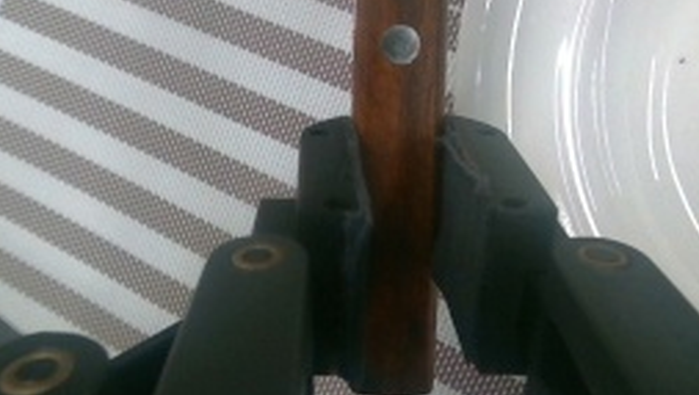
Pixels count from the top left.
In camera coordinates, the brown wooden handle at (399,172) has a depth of 3.8 inches.
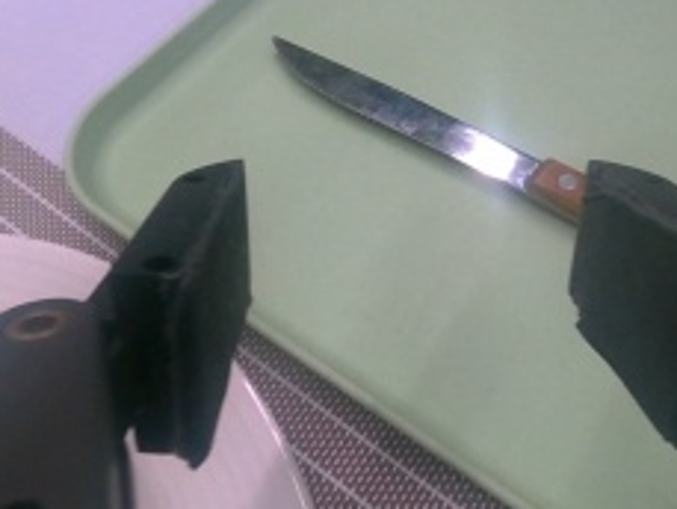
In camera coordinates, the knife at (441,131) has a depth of 8.1 inches.
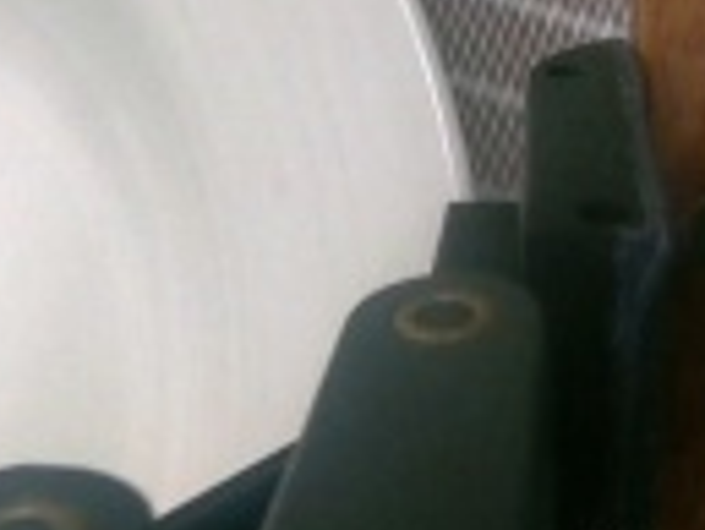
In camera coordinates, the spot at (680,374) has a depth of 3.8 inches.
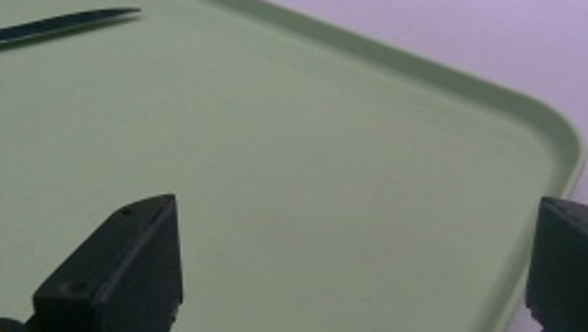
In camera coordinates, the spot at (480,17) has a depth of 12.4 inches.
